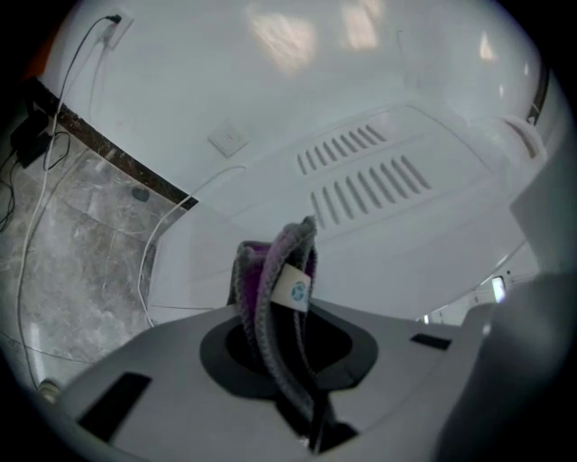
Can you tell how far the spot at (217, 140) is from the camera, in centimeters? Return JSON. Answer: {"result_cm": 32.5}
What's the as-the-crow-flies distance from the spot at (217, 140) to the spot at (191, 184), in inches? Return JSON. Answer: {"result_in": 8.3}
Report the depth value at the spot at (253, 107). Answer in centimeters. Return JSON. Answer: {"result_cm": 27.2}
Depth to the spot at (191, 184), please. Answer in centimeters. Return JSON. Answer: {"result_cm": 43.2}
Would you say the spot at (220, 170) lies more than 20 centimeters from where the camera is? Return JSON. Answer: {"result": true}
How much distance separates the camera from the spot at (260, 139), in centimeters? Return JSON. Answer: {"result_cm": 35.1}
